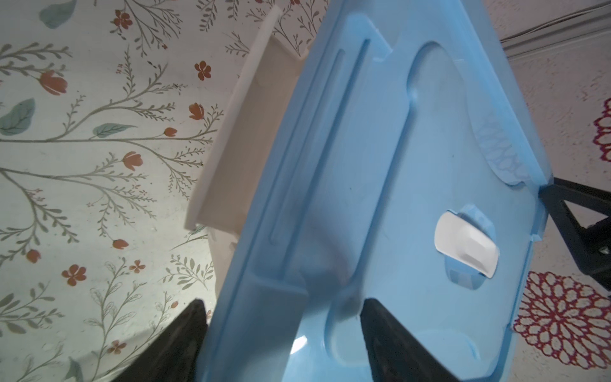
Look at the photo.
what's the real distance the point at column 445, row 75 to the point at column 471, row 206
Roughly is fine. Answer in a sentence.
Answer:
They're about 4 inches apart.
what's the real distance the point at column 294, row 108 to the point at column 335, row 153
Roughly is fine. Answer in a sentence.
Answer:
They're about 1 inch apart.
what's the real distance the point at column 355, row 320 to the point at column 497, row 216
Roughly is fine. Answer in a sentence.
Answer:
They're about 7 inches apart.
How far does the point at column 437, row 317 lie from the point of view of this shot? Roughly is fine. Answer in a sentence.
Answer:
I'd say 6 inches.
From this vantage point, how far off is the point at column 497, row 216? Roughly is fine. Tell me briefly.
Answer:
Approximately 7 inches.
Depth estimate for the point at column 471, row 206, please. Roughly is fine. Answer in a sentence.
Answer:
The depth is 6 inches.
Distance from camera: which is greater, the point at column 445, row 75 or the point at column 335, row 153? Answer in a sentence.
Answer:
The point at column 445, row 75 sits farther back.
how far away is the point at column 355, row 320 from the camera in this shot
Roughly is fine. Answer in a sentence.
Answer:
Its depth is about 4 inches.
